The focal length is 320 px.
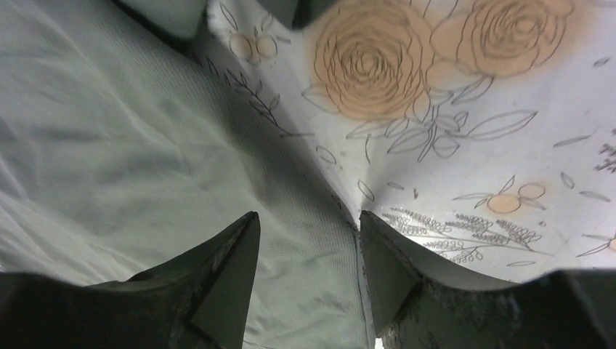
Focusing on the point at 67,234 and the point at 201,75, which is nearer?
the point at 201,75

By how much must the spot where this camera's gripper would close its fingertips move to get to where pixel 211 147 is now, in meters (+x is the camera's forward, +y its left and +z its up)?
(0.001, 0.047, 0.033)

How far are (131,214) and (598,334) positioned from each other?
221 millimetres

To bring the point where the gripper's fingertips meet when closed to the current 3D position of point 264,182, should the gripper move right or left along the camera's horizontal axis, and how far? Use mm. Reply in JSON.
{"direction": "left", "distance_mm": 22}

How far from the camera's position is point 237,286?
10.5cm

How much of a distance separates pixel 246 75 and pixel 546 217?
5.16 inches

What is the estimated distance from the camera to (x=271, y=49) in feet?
0.37

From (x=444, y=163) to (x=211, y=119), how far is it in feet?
0.33

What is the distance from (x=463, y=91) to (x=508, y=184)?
1.69 inches

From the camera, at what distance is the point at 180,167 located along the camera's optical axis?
0.536 feet

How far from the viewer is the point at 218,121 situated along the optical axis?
0.14m

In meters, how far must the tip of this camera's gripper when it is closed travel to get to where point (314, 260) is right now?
0.04

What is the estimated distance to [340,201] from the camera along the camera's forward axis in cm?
15.1

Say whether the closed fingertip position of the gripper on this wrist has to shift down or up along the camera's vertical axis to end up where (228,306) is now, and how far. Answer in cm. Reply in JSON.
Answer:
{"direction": "down", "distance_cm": 2.1}

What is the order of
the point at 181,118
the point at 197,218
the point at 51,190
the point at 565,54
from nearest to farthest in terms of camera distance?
the point at 565,54
the point at 181,118
the point at 197,218
the point at 51,190

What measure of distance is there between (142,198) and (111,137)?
0.133 ft

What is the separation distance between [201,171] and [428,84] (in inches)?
4.49

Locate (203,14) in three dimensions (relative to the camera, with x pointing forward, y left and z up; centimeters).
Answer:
(11.4, 4.0, 6.0)

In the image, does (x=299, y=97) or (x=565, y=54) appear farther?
(x=299, y=97)

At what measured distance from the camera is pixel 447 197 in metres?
0.13

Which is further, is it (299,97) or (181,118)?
(181,118)

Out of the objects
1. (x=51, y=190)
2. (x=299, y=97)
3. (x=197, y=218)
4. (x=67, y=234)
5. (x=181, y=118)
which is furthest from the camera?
(x=67, y=234)

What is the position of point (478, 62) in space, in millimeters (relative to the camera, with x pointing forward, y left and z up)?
(96, -52, 35)

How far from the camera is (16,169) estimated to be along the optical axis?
0.20 metres

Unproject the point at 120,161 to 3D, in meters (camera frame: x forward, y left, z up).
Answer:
(0.175, 0.107, 0.009)

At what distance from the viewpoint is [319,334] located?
23.2 cm

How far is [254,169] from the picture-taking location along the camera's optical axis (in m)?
0.15
